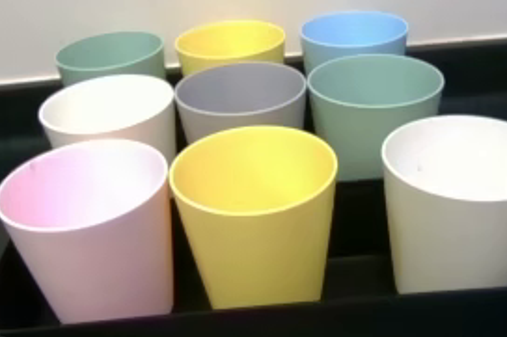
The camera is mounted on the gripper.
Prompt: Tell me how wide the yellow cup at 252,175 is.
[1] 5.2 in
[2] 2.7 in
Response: [2]

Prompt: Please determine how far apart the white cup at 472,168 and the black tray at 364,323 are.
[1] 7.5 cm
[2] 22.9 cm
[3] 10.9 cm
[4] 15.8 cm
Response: [3]

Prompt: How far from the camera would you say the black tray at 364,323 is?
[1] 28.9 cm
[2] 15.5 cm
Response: [1]

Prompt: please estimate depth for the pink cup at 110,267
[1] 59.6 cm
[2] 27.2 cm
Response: [2]

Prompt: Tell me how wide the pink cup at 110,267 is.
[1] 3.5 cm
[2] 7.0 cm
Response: [2]

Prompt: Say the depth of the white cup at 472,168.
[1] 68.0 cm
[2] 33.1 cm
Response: [2]

